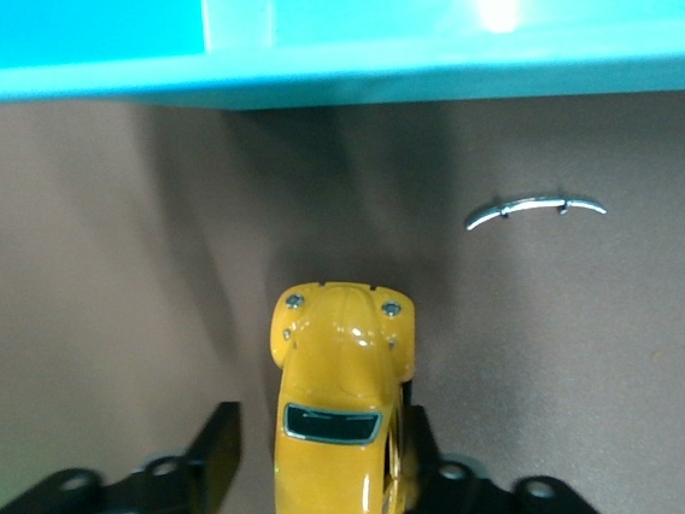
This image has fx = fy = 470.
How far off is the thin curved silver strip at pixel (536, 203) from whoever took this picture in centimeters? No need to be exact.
15

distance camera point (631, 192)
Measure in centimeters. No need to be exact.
14

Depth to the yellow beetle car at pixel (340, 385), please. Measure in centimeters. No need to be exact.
15

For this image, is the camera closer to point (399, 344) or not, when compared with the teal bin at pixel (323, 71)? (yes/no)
no

